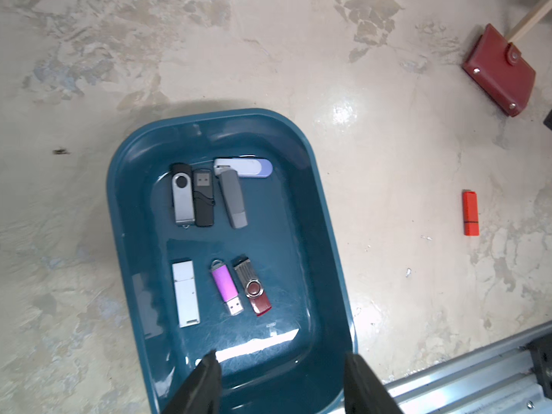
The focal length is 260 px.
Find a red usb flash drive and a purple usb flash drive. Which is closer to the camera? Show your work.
Red usb flash drive: pixel (469, 195), depth ≈ 33.7 cm
Purple usb flash drive: pixel (221, 273), depth ≈ 25.0 cm
Comparison: 25.0 < 33.7
Answer: purple usb flash drive
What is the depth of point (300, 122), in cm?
29.3
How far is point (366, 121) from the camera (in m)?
0.314
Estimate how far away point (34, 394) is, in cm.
21.3
